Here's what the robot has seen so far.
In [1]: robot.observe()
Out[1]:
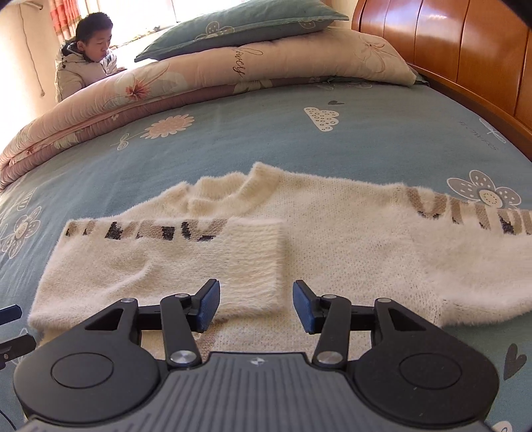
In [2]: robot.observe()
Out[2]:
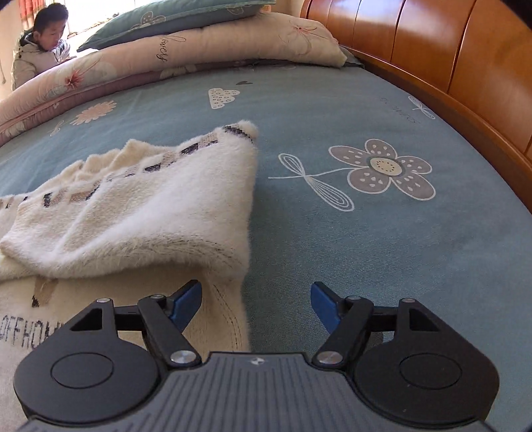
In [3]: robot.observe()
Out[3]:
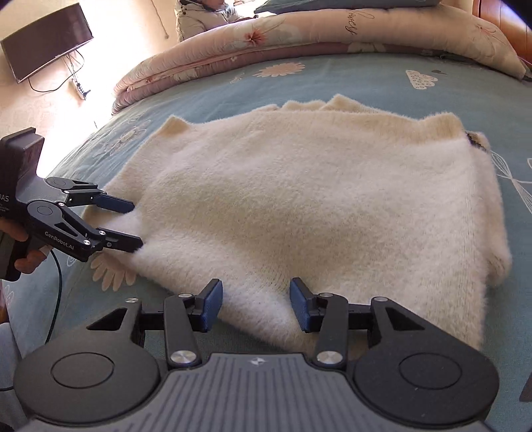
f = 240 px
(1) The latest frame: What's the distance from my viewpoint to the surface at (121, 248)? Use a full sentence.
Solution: Measured from the camera, the surface at (121, 248) is 21.0 cm away.
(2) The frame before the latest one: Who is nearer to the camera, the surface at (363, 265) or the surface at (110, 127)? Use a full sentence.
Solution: Of the surface at (363, 265) and the surface at (110, 127), the shallower in depth is the surface at (363, 265).
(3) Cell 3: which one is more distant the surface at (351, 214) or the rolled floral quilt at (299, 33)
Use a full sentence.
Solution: Comparing how far the surface at (351, 214) and the rolled floral quilt at (299, 33) are from the camera, the farther is the rolled floral quilt at (299, 33).
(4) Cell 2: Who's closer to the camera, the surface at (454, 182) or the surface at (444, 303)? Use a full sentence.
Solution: Depth-wise, of the surface at (454, 182) and the surface at (444, 303), the nearer is the surface at (444, 303).
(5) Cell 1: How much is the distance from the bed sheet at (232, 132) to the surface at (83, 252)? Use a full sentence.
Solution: The direct distance between the bed sheet at (232, 132) and the surface at (83, 252) works out to 35.4 cm.
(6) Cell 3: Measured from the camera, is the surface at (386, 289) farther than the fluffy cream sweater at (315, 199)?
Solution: no
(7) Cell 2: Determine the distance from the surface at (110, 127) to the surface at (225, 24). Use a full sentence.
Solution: The direct distance between the surface at (110, 127) and the surface at (225, 24) works out to 50.5 cm.
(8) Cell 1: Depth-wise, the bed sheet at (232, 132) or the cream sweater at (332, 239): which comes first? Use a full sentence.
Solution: The bed sheet at (232, 132) and the cream sweater at (332, 239) differ in depth, and the closer of them is the cream sweater.
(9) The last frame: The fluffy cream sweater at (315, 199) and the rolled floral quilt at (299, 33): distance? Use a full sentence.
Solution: Measured in 3D, the distance from the fluffy cream sweater at (315, 199) to the rolled floral quilt at (299, 33) is 74.8 cm.
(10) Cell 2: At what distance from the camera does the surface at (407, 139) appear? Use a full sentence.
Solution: In camera coordinates, the surface at (407, 139) has a depth of 35.6 cm.
